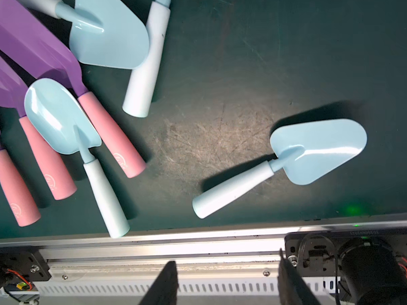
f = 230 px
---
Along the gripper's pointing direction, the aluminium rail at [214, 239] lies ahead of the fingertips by 7.0 inches.
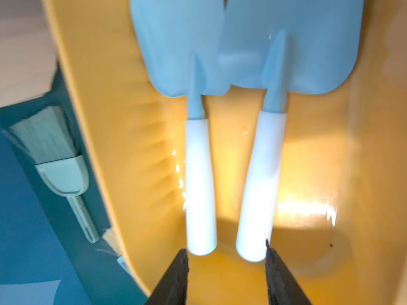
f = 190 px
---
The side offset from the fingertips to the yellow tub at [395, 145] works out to 2.8 inches to the right.
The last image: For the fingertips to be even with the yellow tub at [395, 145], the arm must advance 0.4 inches.
